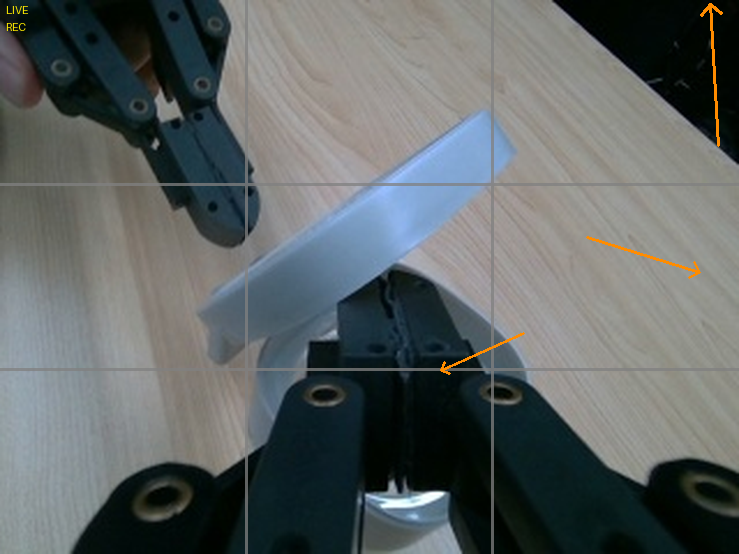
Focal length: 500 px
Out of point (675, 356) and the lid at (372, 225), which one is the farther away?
point (675, 356)
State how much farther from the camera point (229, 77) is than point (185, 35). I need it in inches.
8.6
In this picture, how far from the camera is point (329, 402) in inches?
2.7
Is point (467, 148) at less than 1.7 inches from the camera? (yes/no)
No
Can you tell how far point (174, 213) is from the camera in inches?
11.7
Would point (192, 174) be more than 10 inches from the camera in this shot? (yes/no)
No
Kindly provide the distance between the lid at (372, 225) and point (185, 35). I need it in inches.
5.1
